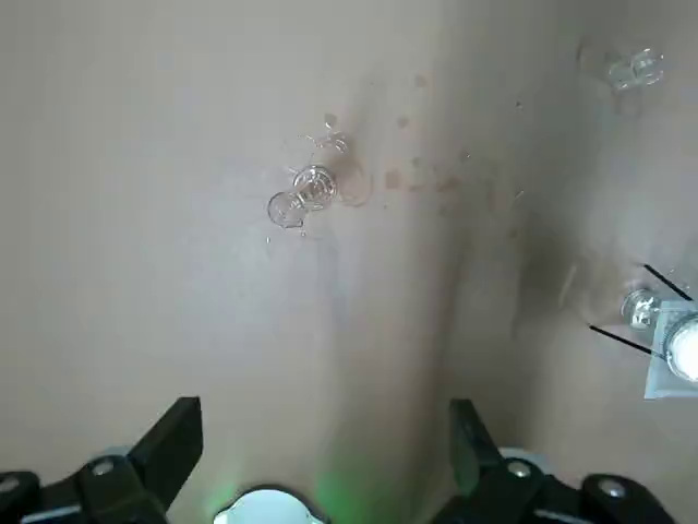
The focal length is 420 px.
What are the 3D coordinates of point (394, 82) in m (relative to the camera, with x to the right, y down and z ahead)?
(0.056, -0.239, 0.544)

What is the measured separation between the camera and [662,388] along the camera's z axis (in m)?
0.51

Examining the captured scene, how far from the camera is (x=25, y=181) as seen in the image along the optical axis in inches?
23.00

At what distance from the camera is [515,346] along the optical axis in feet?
2.09

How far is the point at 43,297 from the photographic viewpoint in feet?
2.06

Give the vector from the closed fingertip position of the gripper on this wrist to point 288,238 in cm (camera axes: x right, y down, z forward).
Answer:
(-8.0, -9.2, 44.4)

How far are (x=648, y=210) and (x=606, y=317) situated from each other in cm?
16.2

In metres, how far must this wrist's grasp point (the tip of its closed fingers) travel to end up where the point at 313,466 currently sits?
0.61

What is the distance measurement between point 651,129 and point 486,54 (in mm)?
243

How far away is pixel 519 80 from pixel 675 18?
196mm

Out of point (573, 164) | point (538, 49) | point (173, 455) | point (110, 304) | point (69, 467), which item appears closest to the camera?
point (173, 455)

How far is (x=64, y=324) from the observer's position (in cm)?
64.0

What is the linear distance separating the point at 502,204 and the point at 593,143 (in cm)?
14.1

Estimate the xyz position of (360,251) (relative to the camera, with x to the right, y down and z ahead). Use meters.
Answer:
(0.014, -0.023, 0.603)

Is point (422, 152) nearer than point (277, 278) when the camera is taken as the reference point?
Yes

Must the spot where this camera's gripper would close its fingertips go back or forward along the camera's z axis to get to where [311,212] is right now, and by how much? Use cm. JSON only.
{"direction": "forward", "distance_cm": 43.5}

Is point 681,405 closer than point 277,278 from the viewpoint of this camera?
No

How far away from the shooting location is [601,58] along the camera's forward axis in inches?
20.98

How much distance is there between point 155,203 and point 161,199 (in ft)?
0.04

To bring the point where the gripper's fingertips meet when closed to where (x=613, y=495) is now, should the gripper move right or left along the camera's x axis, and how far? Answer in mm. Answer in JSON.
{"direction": "right", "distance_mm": 62}

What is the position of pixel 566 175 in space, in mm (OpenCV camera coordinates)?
(293, -126, 572)

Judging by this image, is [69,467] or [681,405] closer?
[681,405]

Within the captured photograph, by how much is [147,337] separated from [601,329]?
686 millimetres

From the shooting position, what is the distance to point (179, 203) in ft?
1.93

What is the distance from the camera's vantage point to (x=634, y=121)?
0.55 m

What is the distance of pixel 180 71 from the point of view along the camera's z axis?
544 mm

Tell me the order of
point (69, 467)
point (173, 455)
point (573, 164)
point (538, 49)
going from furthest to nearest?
point (69, 467) > point (573, 164) > point (538, 49) > point (173, 455)
